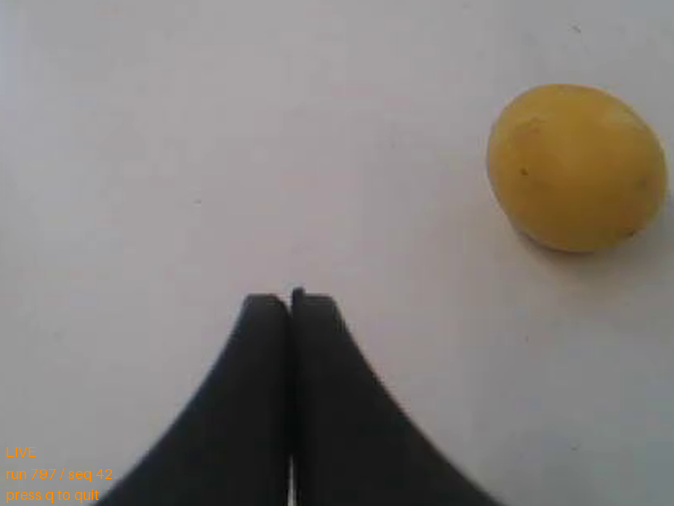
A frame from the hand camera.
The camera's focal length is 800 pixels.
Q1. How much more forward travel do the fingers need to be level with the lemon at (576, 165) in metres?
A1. 0.140m

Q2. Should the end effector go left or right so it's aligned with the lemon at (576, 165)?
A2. right

